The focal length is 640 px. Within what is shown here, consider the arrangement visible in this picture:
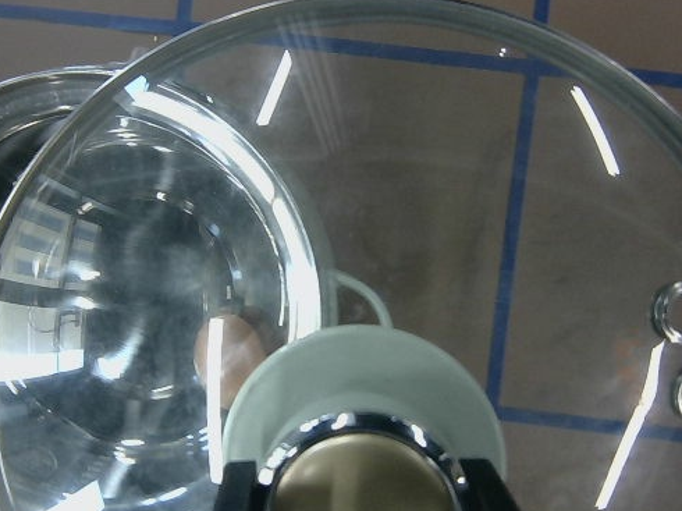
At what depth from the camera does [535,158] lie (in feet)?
1.33

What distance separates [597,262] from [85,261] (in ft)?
1.03

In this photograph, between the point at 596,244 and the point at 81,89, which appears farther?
the point at 596,244

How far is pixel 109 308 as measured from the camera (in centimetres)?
23.4

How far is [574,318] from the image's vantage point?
17.47 inches

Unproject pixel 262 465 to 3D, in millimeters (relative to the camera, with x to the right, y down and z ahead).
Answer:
(-19, 52, 158)

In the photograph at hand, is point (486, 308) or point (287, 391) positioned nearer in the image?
point (287, 391)

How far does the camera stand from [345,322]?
0.32m

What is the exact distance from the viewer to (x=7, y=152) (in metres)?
0.35

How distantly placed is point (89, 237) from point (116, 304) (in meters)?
0.03

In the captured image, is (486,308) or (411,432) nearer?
(411,432)

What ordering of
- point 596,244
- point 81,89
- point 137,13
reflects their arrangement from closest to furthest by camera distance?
point 81,89
point 596,244
point 137,13

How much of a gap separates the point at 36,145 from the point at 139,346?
0.581ft

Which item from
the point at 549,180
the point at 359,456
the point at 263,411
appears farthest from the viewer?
the point at 549,180

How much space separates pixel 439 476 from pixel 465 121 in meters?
0.28

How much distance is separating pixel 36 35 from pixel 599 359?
17.27 inches

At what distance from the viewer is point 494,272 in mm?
444

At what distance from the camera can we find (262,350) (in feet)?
0.91

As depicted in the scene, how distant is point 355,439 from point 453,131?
26.9 cm

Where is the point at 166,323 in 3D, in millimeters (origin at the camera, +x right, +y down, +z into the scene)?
(-69, 27, 252)

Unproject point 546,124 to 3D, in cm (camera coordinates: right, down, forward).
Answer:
(12.4, -7.9, 39.4)

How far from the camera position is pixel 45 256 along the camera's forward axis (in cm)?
21.1

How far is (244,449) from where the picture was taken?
164mm
